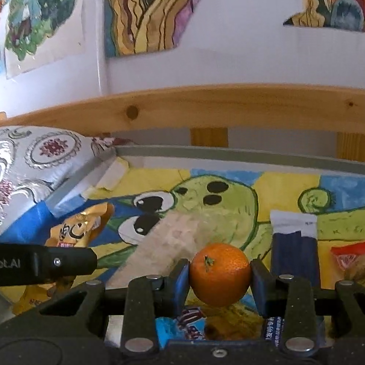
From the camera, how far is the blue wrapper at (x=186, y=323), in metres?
The blue wrapper at (x=186, y=323) sits about 0.141 metres away.
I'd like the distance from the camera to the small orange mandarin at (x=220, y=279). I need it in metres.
Estimated at 0.117 metres.
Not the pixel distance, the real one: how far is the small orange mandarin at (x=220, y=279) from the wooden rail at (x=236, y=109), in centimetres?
I get 25.1 centimetres.
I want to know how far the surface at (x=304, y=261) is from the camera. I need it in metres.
About 0.182 metres.
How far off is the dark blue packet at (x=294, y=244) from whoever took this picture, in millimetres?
Somewhere near 199 millimetres.
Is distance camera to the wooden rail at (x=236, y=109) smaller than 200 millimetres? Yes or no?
No
